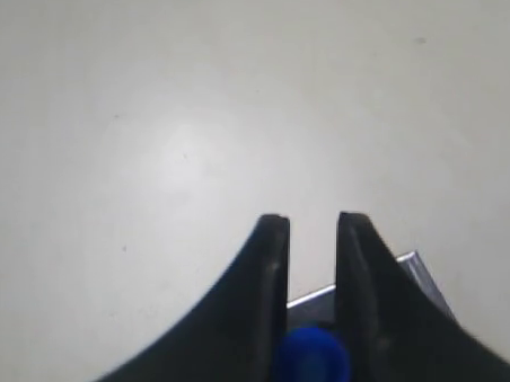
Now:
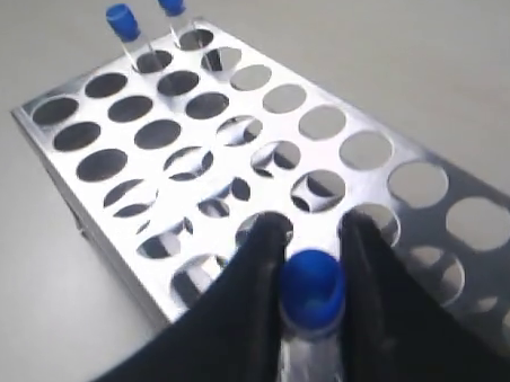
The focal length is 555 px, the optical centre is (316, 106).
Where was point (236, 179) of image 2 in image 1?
out of view
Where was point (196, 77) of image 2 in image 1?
out of view
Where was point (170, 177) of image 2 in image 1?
out of view
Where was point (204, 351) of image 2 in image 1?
on the gripper
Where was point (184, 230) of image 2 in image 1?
out of view
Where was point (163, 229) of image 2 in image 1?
out of view
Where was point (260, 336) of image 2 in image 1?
on the gripper
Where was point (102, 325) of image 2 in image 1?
out of view
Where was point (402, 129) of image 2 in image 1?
out of view
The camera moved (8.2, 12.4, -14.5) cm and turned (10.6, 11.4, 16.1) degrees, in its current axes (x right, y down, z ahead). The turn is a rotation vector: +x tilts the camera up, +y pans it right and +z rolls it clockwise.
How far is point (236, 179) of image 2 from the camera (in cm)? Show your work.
Same point in image 1: out of view, so can't triangulate
Depth by eye ~ 22.3 cm
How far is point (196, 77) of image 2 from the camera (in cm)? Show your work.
Same point in image 1: out of view, so can't triangulate
Depth by eye ~ 28.4 cm
